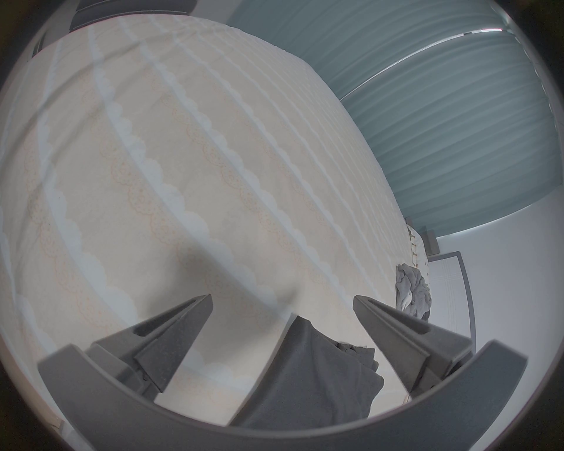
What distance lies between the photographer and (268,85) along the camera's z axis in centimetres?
23.6

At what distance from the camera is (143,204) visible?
8.6 cm

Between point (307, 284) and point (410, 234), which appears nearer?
point (307, 284)

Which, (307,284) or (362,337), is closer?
(307,284)

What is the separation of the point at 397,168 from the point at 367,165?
3.096 ft

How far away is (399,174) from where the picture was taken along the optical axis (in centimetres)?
114.7

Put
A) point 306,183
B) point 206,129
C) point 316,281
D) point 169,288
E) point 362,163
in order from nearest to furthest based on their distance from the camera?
point 169,288 → point 206,129 → point 316,281 → point 306,183 → point 362,163

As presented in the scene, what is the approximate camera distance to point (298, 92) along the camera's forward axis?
0.325 m

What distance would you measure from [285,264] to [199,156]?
13.4 centimetres

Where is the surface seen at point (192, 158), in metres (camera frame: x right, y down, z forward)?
(-0.079, -0.060, 0.118)

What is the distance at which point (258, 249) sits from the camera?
14.0 centimetres

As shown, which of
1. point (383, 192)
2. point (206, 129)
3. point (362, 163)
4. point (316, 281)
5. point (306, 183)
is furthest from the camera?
point (383, 192)

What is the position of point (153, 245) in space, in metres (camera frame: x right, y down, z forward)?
(-0.088, 0.013, 0.085)

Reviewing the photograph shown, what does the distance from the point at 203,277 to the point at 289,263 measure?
0.086m

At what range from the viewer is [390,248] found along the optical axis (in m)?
0.458

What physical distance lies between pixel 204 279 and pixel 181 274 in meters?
0.017

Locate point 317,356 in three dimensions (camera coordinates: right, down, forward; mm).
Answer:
(40, 143, 133)

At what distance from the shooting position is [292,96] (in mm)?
290

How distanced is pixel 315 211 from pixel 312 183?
4.7 cm

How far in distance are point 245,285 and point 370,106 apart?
1.509m

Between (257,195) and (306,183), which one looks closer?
(257,195)

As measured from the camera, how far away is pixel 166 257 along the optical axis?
0.089m

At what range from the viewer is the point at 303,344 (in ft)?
0.418
